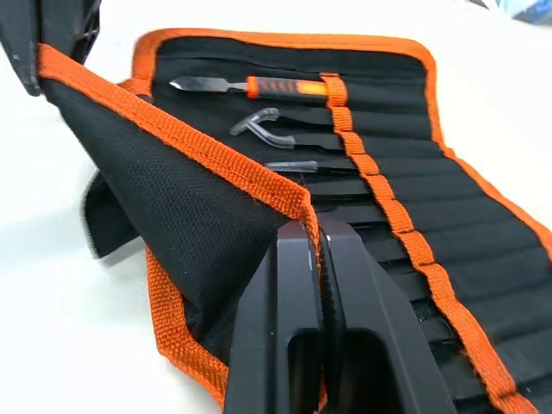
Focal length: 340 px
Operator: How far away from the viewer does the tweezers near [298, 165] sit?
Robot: ~161 mm.
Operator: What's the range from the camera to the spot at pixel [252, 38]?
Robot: ~175 mm.
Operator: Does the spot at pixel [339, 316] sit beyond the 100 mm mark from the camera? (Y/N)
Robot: N.
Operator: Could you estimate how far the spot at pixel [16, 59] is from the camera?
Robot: ~104 mm.
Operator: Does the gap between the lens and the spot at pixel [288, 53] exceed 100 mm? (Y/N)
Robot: Y.
